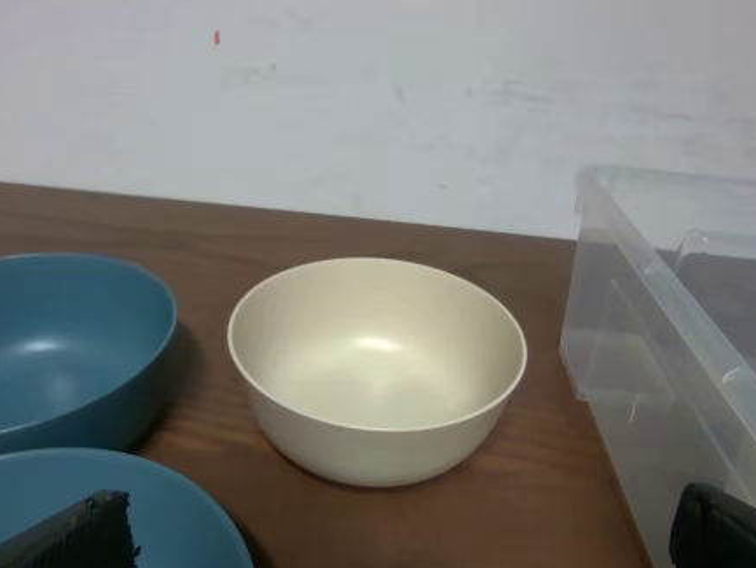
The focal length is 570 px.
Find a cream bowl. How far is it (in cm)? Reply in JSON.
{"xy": [378, 350], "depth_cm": 39.9}
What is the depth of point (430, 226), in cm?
61.5
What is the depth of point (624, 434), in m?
0.312
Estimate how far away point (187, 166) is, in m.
0.606
